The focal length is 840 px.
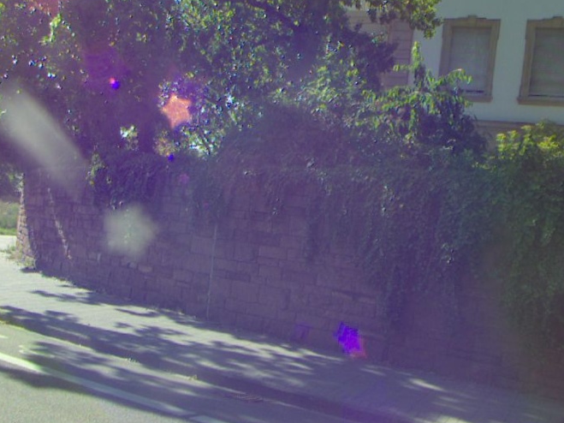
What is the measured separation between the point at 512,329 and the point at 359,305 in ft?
6.92

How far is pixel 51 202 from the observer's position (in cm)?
1932

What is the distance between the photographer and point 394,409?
8.58m

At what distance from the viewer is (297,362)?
10690 millimetres

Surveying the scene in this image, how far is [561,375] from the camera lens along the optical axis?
400 inches

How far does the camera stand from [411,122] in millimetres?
12897

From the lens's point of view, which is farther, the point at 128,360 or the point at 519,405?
the point at 128,360

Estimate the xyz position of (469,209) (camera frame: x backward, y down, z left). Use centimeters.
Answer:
(-1071, -2, -231)

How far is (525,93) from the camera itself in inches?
1246

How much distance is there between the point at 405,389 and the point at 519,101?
2378 cm

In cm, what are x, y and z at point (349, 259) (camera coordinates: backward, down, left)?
(-1190, 66, -93)

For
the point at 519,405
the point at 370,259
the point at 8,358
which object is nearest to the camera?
the point at 8,358

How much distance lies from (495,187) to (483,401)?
8.54 feet

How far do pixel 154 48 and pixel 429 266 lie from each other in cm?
803

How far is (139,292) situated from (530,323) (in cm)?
751

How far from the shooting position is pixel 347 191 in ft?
39.0

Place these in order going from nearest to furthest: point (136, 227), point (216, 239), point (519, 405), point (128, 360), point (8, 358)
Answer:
point (8, 358), point (519, 405), point (128, 360), point (216, 239), point (136, 227)

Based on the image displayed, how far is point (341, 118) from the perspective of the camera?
13.0 meters

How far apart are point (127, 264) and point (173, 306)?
5.82 ft

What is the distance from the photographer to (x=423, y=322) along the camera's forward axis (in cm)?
1116

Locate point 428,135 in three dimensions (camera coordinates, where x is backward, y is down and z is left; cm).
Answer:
(-1511, -127, -254)

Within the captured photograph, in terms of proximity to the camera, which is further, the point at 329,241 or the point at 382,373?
the point at 329,241

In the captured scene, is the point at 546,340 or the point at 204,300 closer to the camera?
the point at 546,340
